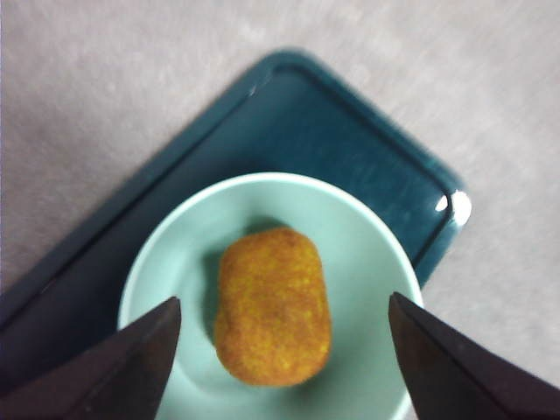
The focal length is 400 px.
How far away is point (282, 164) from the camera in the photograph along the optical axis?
0.241 m

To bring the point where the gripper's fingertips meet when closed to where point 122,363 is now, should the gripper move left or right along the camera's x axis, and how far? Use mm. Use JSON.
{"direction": "left", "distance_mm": 37}

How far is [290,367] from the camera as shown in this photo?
0.166 meters

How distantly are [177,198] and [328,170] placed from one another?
9.2 cm

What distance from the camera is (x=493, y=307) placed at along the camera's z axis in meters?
0.243

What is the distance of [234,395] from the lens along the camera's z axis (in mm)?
198

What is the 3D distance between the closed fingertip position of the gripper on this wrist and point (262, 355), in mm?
53

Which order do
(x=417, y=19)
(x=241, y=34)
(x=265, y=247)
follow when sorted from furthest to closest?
(x=417, y=19) > (x=241, y=34) > (x=265, y=247)

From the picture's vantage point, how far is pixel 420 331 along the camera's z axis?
0.097m

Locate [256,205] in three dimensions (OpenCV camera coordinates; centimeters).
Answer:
(-1.4, -0.3, 19.2)

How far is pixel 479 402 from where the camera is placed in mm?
75

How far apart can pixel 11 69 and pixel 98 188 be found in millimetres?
89

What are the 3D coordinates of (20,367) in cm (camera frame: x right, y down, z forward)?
(-12.3, 7.2, 18.3)

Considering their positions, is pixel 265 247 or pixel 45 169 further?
pixel 45 169

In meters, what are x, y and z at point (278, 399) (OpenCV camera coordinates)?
(-0.004, 0.095, 0.201)

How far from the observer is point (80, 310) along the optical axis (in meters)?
0.196

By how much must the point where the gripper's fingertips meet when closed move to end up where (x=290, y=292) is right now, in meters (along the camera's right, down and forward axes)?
(0.000, 0.006, 0.049)

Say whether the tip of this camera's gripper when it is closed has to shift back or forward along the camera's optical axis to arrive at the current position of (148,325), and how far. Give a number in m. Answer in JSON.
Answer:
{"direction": "back", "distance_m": 0.022}

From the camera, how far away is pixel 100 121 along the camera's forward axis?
230mm

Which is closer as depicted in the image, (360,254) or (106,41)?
(360,254)

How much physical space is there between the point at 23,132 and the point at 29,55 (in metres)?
0.050

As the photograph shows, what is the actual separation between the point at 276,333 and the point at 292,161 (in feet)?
0.369

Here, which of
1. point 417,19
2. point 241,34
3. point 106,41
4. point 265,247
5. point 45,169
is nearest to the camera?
point 265,247

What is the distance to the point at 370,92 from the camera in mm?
273

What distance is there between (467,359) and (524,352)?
7.65 inches

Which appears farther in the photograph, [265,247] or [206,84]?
[206,84]

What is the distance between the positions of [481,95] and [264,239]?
207mm
